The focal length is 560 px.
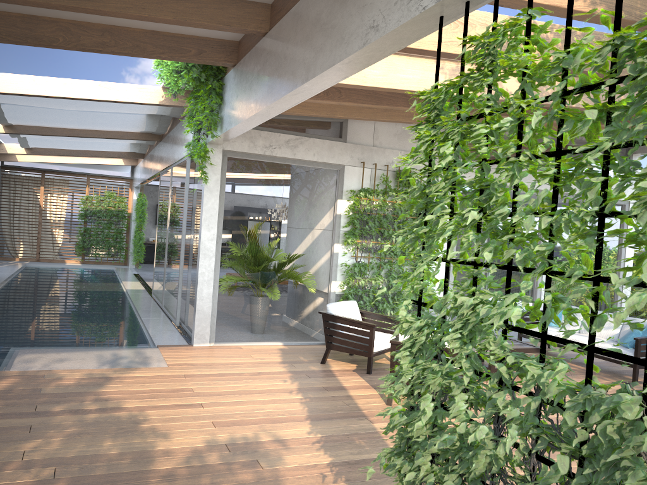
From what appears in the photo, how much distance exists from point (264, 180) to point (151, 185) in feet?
49.8

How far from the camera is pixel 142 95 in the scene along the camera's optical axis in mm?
8302

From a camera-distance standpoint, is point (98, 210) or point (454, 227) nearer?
point (454, 227)

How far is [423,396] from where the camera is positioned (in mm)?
2428

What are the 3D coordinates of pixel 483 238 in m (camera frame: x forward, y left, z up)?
(2.28, -0.65, 0.02)

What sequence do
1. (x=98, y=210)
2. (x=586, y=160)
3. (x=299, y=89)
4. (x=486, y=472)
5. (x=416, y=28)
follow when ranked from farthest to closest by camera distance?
(x=98, y=210)
(x=299, y=89)
(x=416, y=28)
(x=486, y=472)
(x=586, y=160)

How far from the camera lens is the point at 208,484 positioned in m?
3.53

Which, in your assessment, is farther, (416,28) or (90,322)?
(90,322)

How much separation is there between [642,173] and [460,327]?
0.92 m

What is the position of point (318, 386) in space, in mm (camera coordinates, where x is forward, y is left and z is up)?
(5950, 57, -1533)

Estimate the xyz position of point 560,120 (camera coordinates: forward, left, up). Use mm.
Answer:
(1954, -827, 426)

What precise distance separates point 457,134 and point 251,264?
18.5 ft

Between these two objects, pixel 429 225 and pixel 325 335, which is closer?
pixel 429 225

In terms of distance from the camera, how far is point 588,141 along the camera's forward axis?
1.95m

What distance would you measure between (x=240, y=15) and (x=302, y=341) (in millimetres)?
4688

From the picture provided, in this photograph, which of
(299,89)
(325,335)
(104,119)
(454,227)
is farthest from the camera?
(104,119)

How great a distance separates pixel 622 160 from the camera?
5.65 feet

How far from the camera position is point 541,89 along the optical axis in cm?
671

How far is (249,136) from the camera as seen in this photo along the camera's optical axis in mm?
7640

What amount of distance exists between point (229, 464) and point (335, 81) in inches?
109

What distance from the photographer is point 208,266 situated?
750 centimetres

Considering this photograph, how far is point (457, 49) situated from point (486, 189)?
280 centimetres

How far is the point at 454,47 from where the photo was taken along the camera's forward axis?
4649 mm
